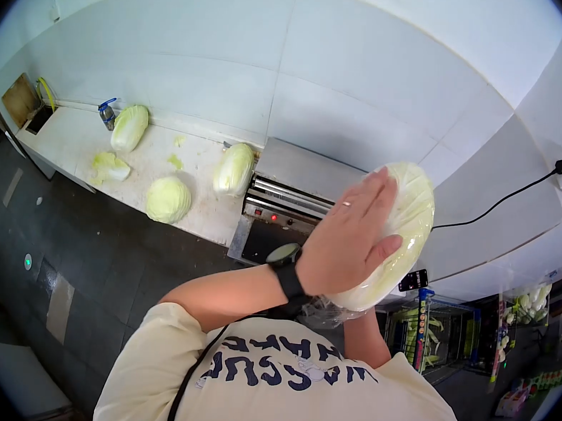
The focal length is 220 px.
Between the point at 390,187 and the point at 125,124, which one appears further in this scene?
the point at 125,124

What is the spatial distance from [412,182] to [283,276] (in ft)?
0.674

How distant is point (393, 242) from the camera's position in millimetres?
218

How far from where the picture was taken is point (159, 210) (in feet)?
2.250

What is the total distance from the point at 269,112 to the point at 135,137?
0.634 metres

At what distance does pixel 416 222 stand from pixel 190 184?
2.641 feet

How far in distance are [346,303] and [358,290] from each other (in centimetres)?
3.0

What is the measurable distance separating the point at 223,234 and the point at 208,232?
0.053m

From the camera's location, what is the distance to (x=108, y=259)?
1.320 metres

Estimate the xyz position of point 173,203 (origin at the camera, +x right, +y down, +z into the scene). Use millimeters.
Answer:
(-366, -21, 688)

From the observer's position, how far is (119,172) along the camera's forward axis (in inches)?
30.55

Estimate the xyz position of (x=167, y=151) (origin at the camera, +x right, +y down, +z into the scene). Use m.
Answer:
(-0.509, -0.262, 0.869)

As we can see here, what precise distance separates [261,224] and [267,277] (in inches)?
17.40

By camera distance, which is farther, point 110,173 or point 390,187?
point 110,173

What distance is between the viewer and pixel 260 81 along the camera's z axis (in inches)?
29.78

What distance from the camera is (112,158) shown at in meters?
0.808

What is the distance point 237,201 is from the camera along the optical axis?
2.627 feet

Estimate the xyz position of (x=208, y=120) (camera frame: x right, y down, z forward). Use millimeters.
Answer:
(-312, -388, 854)

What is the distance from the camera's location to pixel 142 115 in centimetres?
81.8

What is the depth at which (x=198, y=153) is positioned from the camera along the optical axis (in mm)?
884

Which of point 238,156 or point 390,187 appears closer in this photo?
point 390,187
